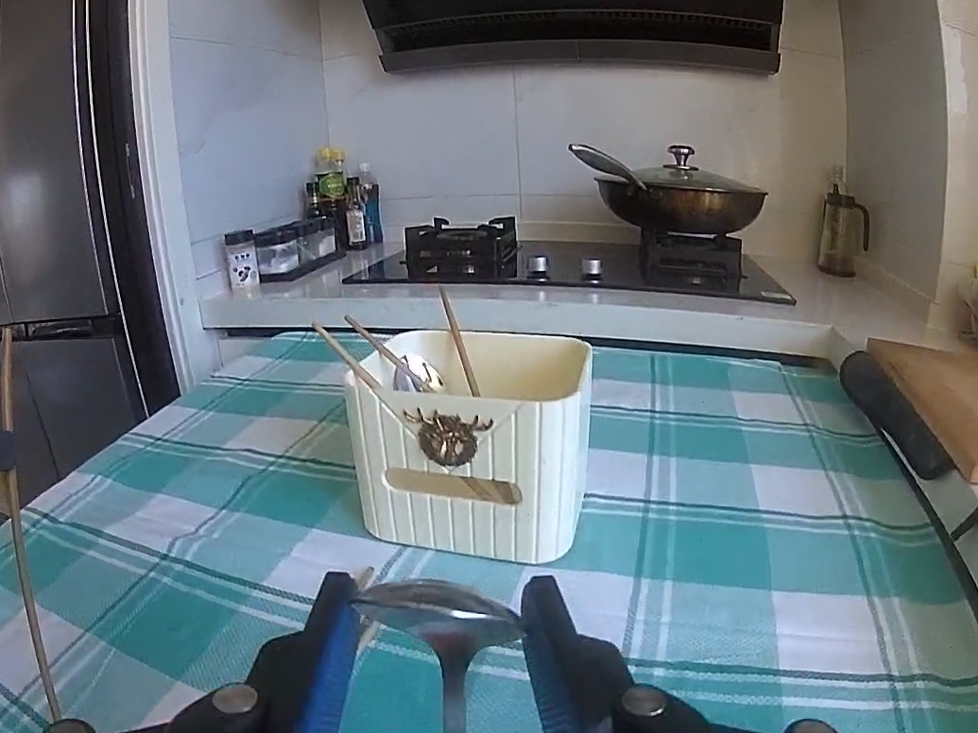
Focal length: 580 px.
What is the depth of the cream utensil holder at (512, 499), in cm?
39.2
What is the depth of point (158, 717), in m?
0.284
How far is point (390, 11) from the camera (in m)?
0.999
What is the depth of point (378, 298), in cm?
86.4
